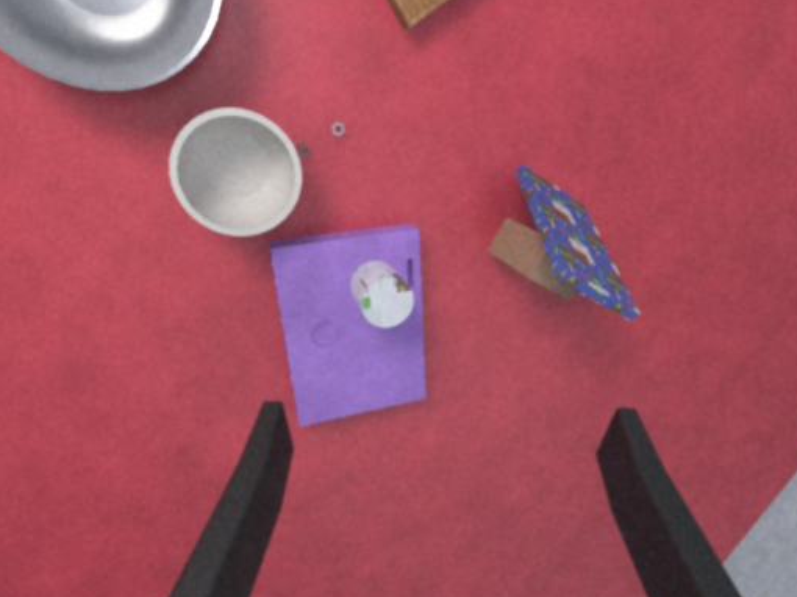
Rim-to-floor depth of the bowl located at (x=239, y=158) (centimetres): 4.5 centimeters
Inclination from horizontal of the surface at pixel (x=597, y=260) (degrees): 65 deg
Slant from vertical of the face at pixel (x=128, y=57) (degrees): 45 deg
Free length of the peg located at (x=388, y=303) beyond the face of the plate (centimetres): 4.7 centimeters
